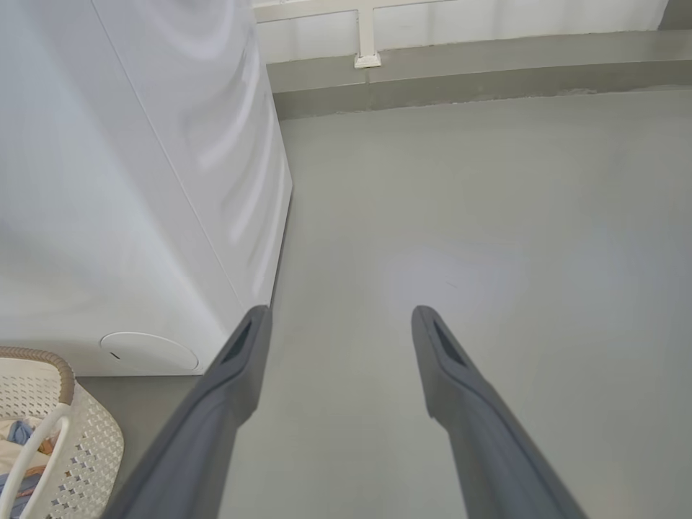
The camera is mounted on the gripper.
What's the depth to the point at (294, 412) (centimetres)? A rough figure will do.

Estimated at 42 cm.

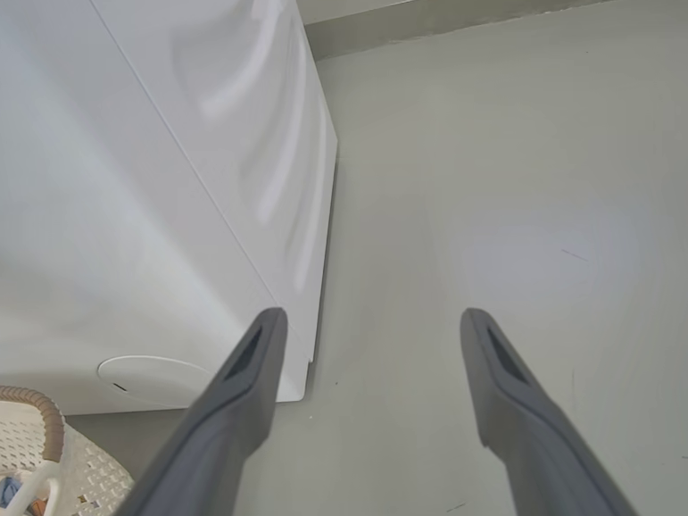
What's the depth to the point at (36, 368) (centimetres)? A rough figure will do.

Estimated at 38 cm.

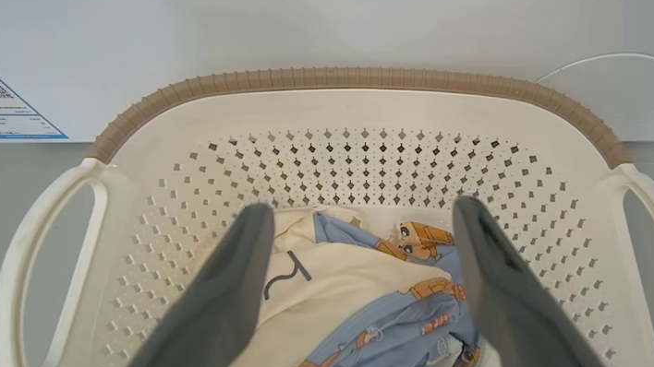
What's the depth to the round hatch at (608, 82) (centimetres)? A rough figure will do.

Estimated at 30 cm.

